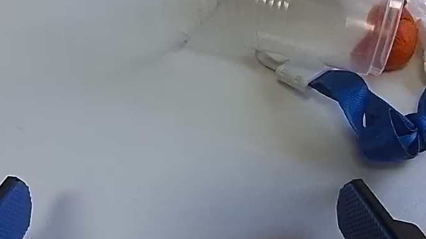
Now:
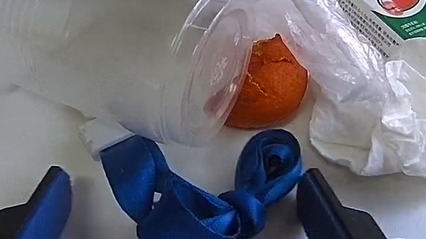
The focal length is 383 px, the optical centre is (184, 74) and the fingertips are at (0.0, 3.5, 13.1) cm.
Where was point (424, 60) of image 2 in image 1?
out of view
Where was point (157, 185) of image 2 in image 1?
[366, 108]
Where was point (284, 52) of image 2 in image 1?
[406, 12]
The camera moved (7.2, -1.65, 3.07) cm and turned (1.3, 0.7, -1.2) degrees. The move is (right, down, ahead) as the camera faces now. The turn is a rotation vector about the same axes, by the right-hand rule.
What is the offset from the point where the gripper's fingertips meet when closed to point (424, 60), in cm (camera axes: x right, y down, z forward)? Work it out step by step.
In image 1: out of view, so can't triangulate
Depth by eye ≈ 13.6 cm
Right of the camera ≈ 9.9 cm
Down from the camera ≈ -0.6 cm
Offset = (right, down, depth) − fingertips = (9.9, -0.6, 13.6) − (0.0, 3.5, 13.1) = (9.9, -4.1, 0.5) cm
Would closing now pinch that exact spot? no
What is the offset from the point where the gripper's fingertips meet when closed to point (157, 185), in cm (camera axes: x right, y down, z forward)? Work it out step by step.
In image 1: (366, 108)
Lens distortion: too large to triangulate
Depth by eye ≈ 10.0 cm
Right of the camera = (x − centre x) × depth / focal length = (157 − 184) × 10.0 / 383 = -0.7 cm
Down from the camera = (y − centre y) × depth / focal length = (185 − 74) × 10.0 / 383 = 2.9 cm
Offset = (right, down, depth) − fingertips = (-0.7, 2.9, 10.0) − (0.0, 3.5, 13.1) = (-0.7, -0.6, -3.1) cm
Would closing now pinch that exact spot? maybe
